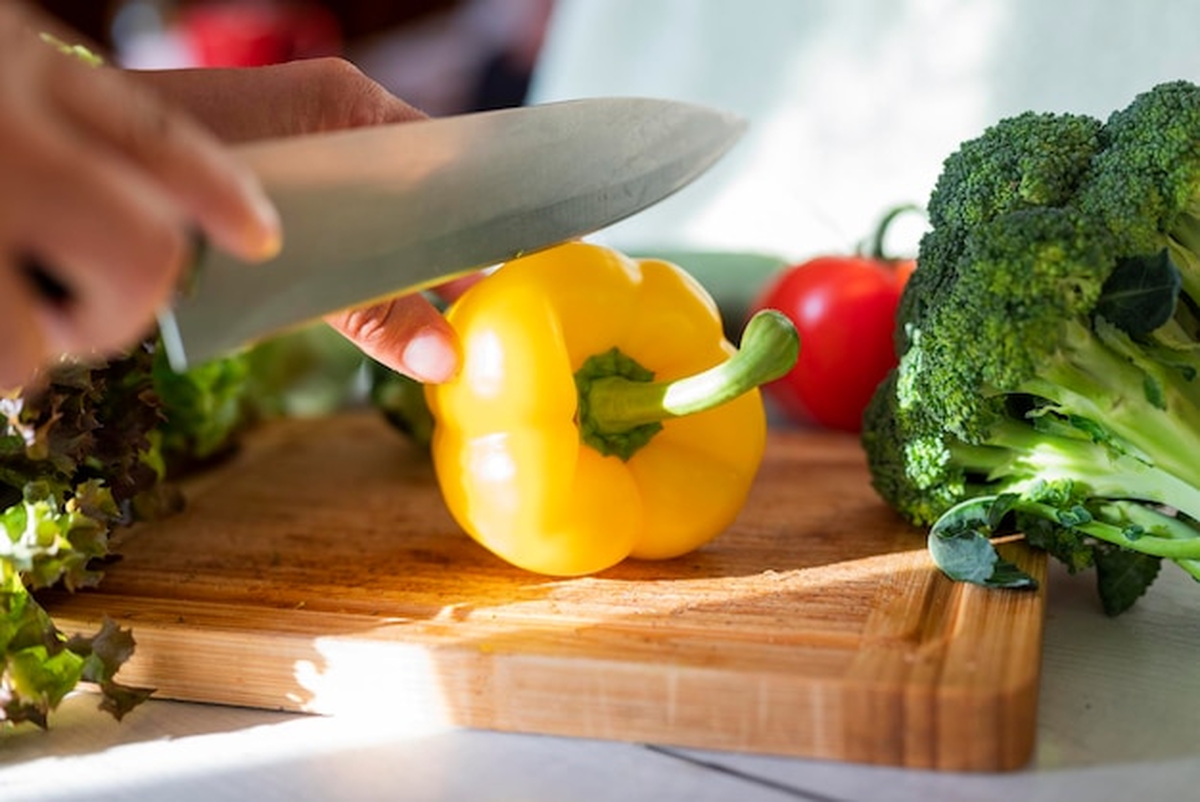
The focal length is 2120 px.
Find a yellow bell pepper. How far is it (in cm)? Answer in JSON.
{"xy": [599, 409], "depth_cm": 56.5}
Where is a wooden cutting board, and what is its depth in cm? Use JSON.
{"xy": [574, 651], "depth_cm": 51.4}
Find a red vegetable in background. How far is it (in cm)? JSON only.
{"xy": [838, 330], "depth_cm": 69.0}
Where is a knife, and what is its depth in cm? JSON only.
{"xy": [436, 208], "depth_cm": 51.2}
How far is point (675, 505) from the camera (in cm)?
57.0
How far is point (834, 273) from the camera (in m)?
0.70
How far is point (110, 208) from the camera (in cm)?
42.2
